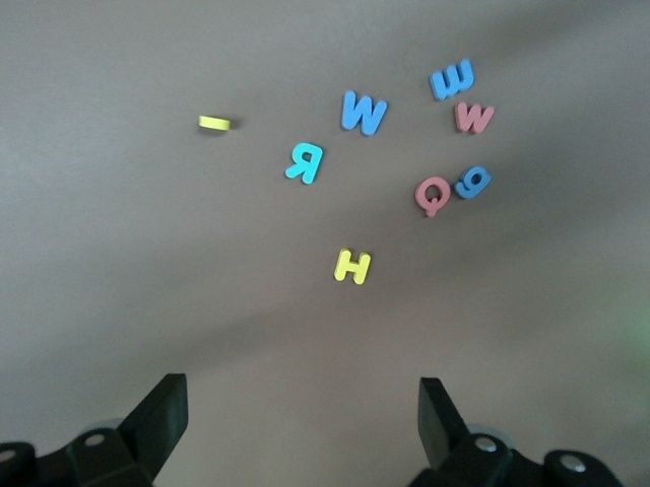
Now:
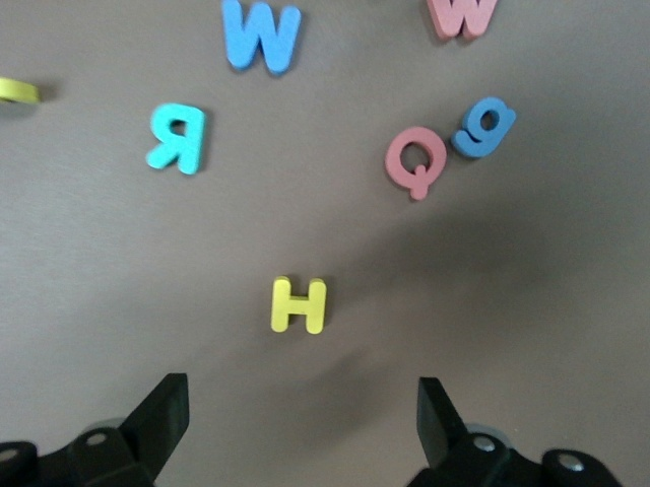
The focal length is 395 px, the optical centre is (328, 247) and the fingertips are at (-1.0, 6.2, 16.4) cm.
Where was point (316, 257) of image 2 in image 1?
[367, 240]
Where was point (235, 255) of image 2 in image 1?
[321, 232]
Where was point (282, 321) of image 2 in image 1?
[342, 274]
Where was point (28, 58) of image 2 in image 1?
[227, 102]
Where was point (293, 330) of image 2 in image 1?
[347, 280]
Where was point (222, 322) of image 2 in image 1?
[307, 270]
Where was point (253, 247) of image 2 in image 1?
[333, 229]
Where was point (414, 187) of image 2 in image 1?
[429, 209]
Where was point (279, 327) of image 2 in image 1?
[339, 277]
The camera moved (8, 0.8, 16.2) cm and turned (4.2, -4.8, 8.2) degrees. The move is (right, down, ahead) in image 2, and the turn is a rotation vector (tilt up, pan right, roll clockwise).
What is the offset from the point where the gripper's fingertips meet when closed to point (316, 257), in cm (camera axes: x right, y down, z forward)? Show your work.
Match in image 1: (367, 240)
Lens distortion: small
With the camera's turn undone = (367, 240) rotated by (-4.2, 4.8, -8.2) degrees = (401, 261)
Parallax in x = 401 - 316 = 85 px
Pixels from centre = 401 - 328 = 73 px
Depth = (focal length * move right - pixels from centre * move ahead) / parallax = (395 * 8 - 73 * 16.2) / 85 = (3160 - 1182.6) / 85 = 1977.4 / 85 = 23.3 cm
Right of the camera = (x - centre x) * depth / focal length = (316 - 328) * 23.3 / 395 = -0.7 cm
Down from the camera = (y - centre y) * depth / focal length = (257 - 247) * 23.3 / 395 = 0.6 cm
Offset = (right, down, depth) - fingertips = (-0.7, 0.6, 23.3) - (-1.0, 6.2, 16.4) = (0.3, -5.6, 6.9) cm
Between the fingers? no
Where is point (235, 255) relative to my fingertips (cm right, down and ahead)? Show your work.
Match in image 1: (321, 232)
Lens distortion: small
With the camera's turn undone = (321, 232) rotated by (-4.2, 4.8, -8.2) degrees = (354, 260)
Parallax in x = 354 - 235 = 119 px
Pixels from centre = 354 - 328 = 26 px
Depth = (focal length * move right - pixels from centre * move ahead) / parallax = (395 * 8 - 26 * 16.2) / 119 = (3160 - 421.2) / 119 = 2738.8 / 119 = 23.0 cm
Right of the camera = (x - centre x) * depth / focal length = (235 - 328) * 23.0 / 395 = -5.4 cm
Down from the camera = (y - centre y) * depth / focal length = (255 - 247) * 23.0 / 395 = 0.5 cm
Offset = (right, down, depth) - fingertips = (-5.4, 0.5, 23.0) - (-1.0, 6.2, 16.4) = (-4.4, -5.7, 6.6) cm
Between the fingers? no
